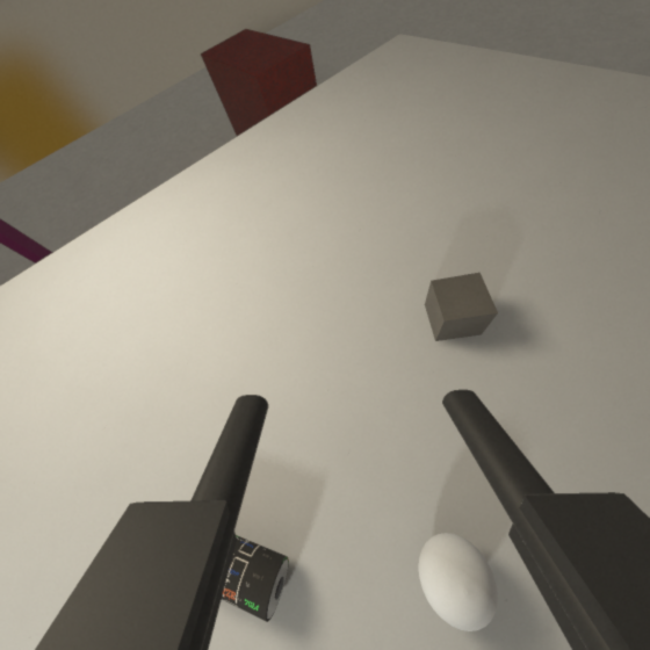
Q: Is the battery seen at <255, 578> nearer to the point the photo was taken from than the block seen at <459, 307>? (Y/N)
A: Y
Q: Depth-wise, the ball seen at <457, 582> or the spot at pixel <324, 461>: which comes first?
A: the ball seen at <457, 582>
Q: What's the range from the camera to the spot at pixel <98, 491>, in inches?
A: About 9.8in.
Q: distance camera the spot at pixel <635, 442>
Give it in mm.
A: Around 192mm.
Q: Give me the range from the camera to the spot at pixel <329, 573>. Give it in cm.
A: The spot at pixel <329, 573> sits about 19.1cm away.
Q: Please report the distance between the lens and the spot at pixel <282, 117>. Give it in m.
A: Close to 0.504m.
